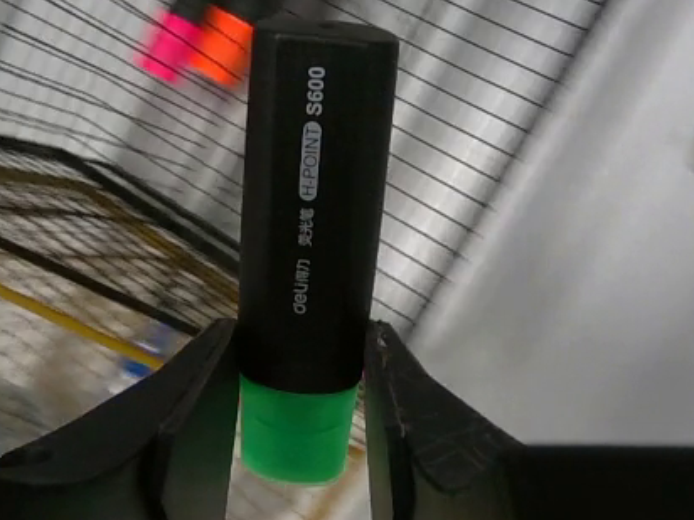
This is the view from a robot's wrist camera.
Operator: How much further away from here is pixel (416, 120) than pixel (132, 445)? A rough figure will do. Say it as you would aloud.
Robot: twenty-eight centimetres
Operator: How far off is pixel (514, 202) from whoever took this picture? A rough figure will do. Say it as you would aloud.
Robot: thirty-five centimetres
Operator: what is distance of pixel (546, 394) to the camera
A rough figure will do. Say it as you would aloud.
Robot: thirty-four centimetres
